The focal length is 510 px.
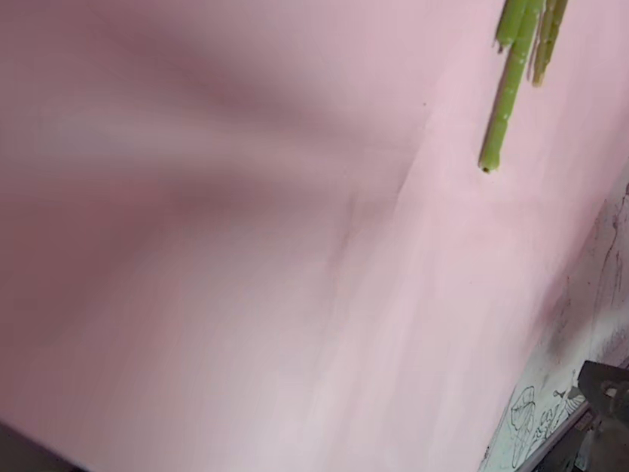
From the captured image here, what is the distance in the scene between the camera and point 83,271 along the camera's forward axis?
0.285 feet

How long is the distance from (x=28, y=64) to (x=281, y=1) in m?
0.041

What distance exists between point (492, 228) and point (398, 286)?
6.1cm

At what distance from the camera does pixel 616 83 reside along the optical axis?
26.2 centimetres

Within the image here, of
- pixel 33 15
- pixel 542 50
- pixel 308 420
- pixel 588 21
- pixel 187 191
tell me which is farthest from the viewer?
pixel 588 21

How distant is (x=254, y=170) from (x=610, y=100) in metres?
0.249

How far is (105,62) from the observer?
0.249 feet

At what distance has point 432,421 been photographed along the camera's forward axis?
19.9 centimetres

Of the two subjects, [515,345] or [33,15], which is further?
[515,345]

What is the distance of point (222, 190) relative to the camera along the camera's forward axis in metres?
0.099

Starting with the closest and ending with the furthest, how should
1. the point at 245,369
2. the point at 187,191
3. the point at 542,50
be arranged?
the point at 187,191
the point at 245,369
the point at 542,50

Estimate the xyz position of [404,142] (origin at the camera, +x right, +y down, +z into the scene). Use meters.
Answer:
(0.024, -0.023, 0.130)

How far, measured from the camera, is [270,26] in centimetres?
9.0

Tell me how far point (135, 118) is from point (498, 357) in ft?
0.686

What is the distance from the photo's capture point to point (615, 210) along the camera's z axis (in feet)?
1.150

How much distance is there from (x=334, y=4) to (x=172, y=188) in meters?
0.046

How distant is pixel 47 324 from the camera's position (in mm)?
86

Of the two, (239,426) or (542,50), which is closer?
(239,426)

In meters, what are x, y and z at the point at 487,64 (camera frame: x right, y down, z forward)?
(0.055, -0.051, 0.150)

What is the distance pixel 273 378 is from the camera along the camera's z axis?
0.129 metres

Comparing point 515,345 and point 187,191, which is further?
point 515,345

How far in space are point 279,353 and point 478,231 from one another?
9.1cm

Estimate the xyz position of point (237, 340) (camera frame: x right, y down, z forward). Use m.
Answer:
(-0.016, 0.020, 0.117)
